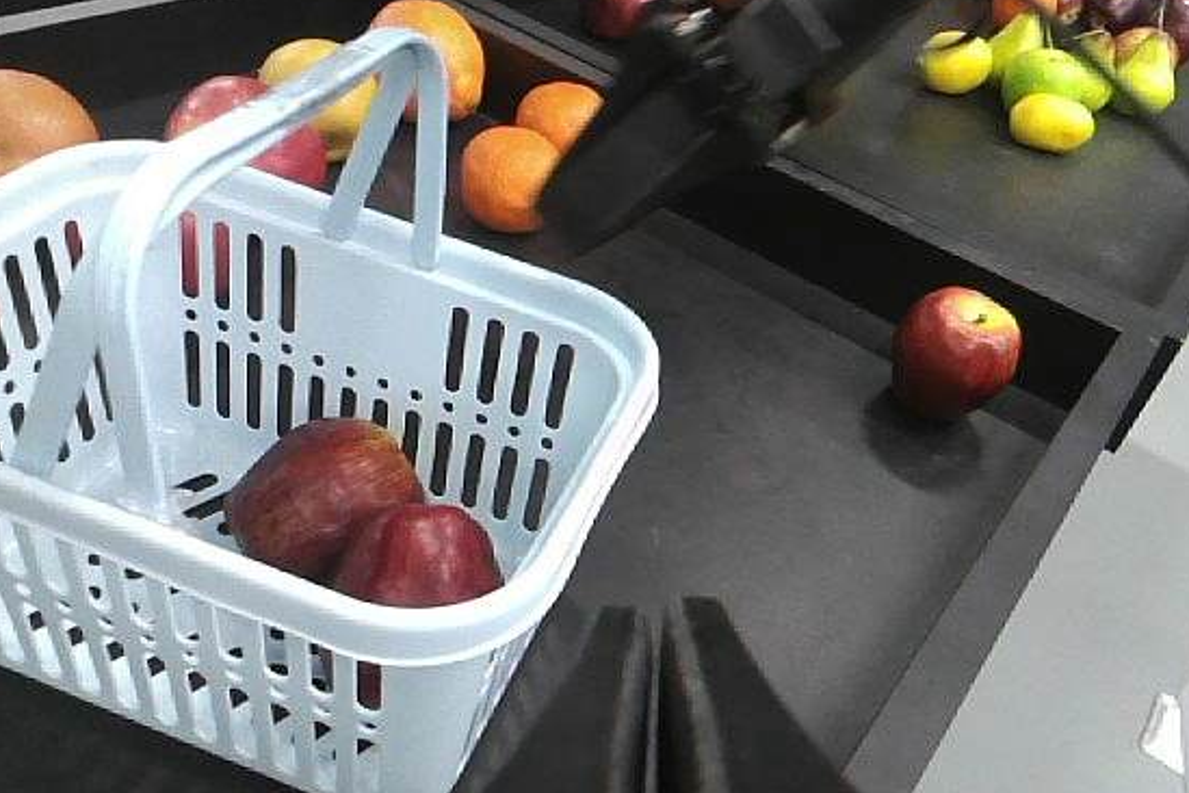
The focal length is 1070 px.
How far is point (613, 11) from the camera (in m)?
1.040
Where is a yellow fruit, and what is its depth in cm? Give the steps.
Pixel: (1051, 122)
Edge pixels: (1009, 114), (1094, 131)
Apparent size = sqrt((1094 - 1009)^2 + (131 - 114)^2) = 87 px
True size: about 8.0 cm
Distance = focal length * true size / apparent size = 1070 * 8.0 / 87 = 98.4 cm
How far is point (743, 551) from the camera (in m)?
0.568
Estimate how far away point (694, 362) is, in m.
0.689
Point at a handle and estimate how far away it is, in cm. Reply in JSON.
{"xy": [98, 321], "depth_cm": 27.5}
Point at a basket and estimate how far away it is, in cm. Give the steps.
Pixel: (232, 642)
Edge pixels: (144, 722), (428, 42)
Apparent size = sqrt((428 - 144)^2 + (722 - 42)^2) = 737 px
True size: about 26.9 cm
Distance = focal length * true size / apparent size = 1070 * 26.9 / 737 = 39.1 cm
